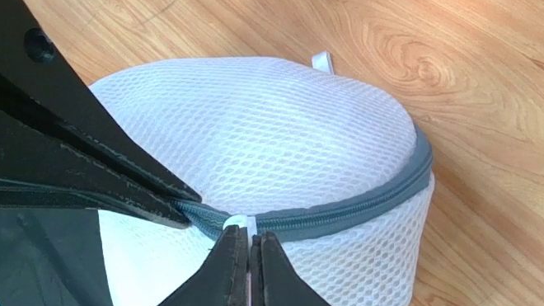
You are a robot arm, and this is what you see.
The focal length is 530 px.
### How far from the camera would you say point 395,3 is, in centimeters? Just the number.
31.3

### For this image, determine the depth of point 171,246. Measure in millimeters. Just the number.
186

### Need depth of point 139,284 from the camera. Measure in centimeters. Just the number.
19.7

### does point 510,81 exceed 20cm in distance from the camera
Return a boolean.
true

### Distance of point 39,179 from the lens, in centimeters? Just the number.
13.1

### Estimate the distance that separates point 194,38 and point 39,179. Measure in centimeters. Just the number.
25.1

